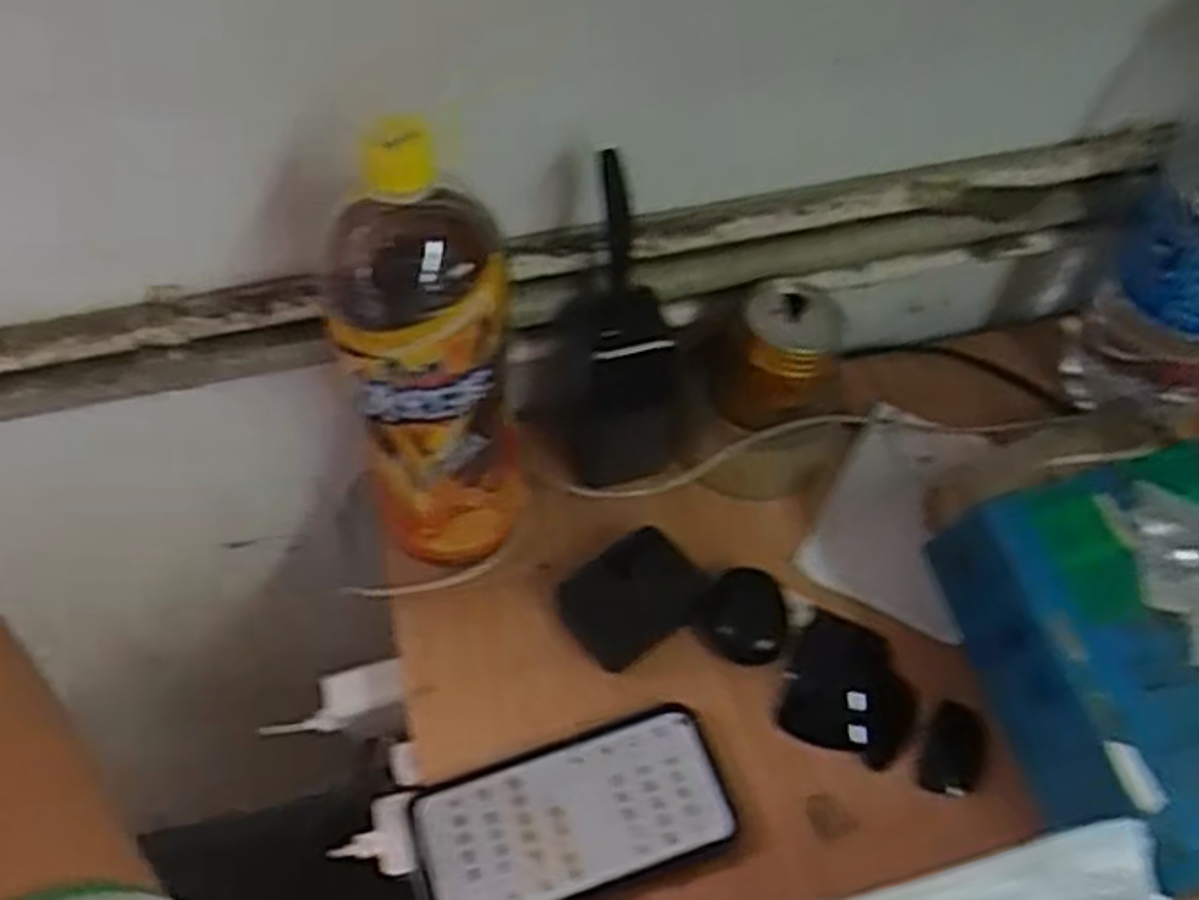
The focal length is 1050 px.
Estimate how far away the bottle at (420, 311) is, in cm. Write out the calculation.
Opposite edges: (403, 114), (434, 565)
True size ≈ 23.0 cm
Size in the image = sqrt((434 - 403)^2 + (565 - 114)^2) = 452 px
Depth = focal length * true size / size in the image = 1050 * 23.0 / 452 = 53.4 cm
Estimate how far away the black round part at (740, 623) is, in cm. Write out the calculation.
Opposite edges: (742, 567), (742, 666)
True size ≈ 5.6 cm
Size in the image = 666 - 567 = 99 px
Depth = focal length * true size / size in the image = 1050 * 5.6 / 99 = 59.4 cm
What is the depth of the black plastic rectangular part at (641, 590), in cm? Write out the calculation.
Opposite edges: (575, 639), (687, 557)
True size ≈ 8.1 cm
Size in the image = sqrt((687 - 575)^2 + (639 - 557)^2) = 139 px
Depth = focal length * true size / size in the image = 1050 * 8.1 / 139 = 61.2 cm
